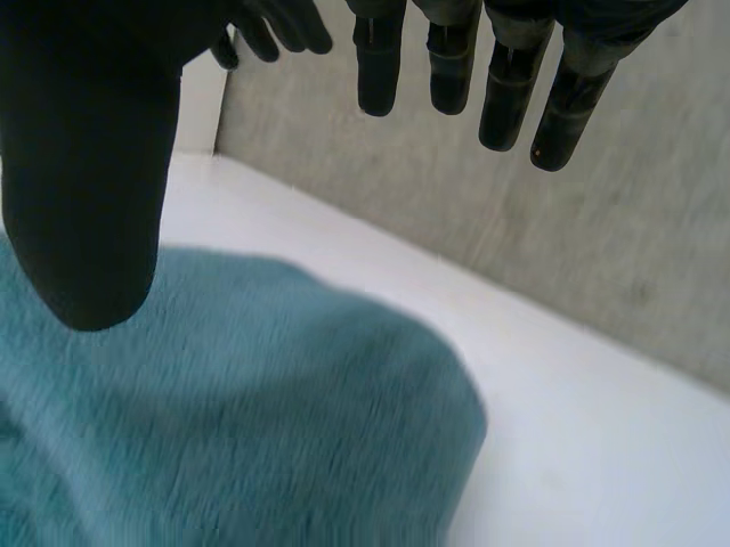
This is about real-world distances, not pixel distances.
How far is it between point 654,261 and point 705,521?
32.2 centimetres

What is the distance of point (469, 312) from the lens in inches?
20.33

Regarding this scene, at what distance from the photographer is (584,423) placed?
36.7cm

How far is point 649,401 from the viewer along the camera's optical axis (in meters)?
0.448

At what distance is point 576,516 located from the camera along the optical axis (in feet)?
0.880

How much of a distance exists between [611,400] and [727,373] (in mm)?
212

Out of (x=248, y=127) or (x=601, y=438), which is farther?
(x=248, y=127)

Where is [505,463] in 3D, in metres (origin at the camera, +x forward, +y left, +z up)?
(0.293, -0.095, -0.127)

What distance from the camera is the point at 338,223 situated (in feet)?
2.294

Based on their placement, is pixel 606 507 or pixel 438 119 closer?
pixel 606 507

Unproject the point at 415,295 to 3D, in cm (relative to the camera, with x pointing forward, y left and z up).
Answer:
(51.5, -6.3, -3.0)

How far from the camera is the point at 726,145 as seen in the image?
486 mm

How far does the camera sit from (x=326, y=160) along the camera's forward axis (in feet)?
2.555

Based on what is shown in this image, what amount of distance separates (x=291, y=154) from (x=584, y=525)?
71.4 centimetres

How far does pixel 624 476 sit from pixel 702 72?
0.443 m

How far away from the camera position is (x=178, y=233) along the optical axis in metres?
0.490
